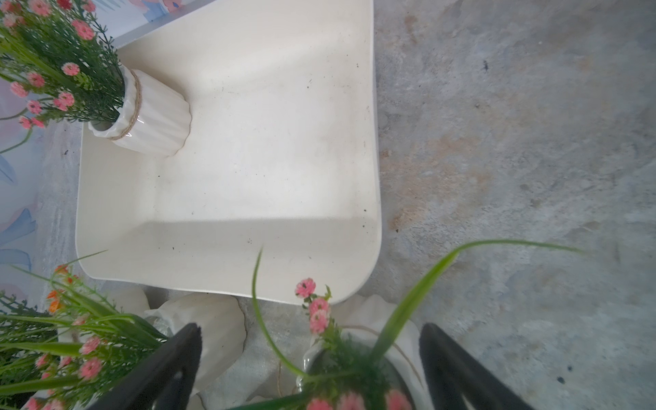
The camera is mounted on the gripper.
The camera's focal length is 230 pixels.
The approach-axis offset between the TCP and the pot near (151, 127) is 22.1 centimetres.
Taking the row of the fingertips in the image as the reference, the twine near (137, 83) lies above it.
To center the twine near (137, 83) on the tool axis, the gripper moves 19.8 centimetres to the left and 8.7 centimetres up.
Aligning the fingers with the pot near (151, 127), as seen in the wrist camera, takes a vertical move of 4.3 centimetres up.
